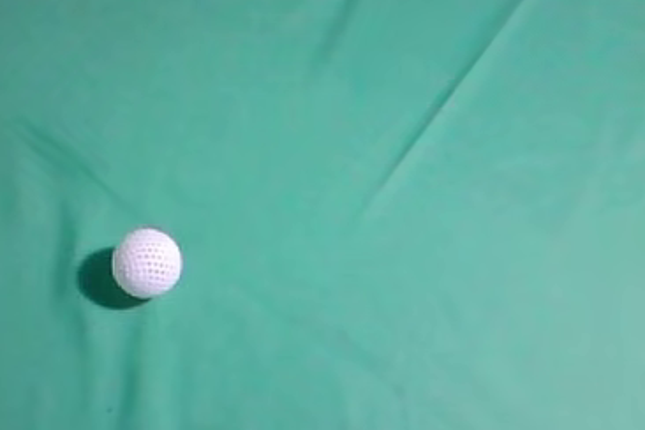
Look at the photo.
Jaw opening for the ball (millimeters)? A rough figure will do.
39
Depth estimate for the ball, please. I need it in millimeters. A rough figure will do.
488
